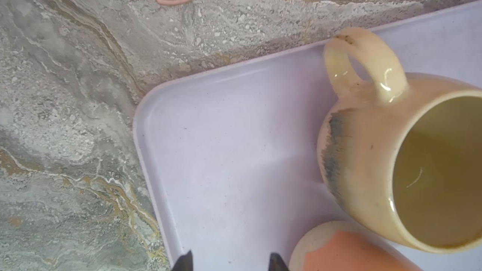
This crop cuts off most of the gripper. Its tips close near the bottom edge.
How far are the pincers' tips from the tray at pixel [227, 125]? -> That's about 4.7 inches.
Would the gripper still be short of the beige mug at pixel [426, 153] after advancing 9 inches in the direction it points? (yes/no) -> No.
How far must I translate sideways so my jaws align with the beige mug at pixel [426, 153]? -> From here, 5.6 inches right.
